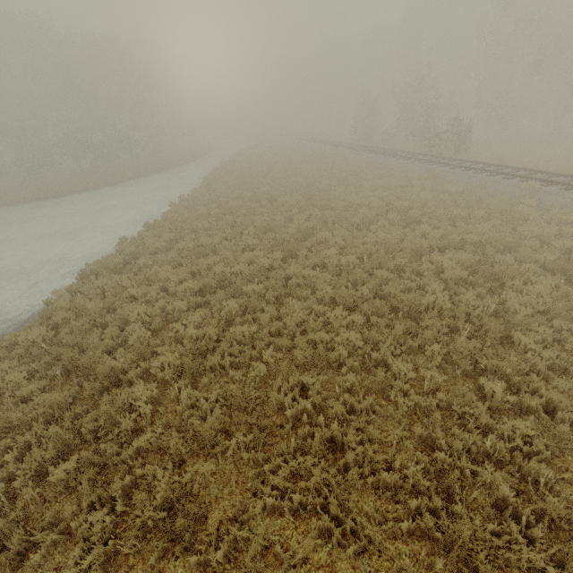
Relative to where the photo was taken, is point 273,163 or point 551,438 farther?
point 273,163

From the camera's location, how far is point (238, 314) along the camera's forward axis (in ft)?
26.9

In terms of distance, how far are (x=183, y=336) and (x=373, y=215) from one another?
10.5 m

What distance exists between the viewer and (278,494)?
4.38 metres

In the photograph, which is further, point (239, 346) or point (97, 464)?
point (239, 346)

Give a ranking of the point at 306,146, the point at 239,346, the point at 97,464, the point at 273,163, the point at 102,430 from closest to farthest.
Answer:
the point at 97,464
the point at 102,430
the point at 239,346
the point at 273,163
the point at 306,146

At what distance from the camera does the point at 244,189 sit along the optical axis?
20656 mm

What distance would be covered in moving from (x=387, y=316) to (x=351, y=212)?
768cm

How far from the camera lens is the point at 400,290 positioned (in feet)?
27.3

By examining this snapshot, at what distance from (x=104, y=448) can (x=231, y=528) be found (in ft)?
9.32

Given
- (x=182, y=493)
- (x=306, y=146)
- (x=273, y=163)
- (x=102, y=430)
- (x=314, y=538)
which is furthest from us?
(x=306, y=146)

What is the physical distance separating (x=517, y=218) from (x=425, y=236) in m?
3.94

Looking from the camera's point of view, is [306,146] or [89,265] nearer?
[89,265]

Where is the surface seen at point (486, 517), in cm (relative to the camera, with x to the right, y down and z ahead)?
(279, 322, 399)

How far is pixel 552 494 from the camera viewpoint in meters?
4.12

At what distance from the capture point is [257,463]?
489 cm

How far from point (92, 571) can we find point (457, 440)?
541 cm

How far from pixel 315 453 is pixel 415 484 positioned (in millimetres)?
1548

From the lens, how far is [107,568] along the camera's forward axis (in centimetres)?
387
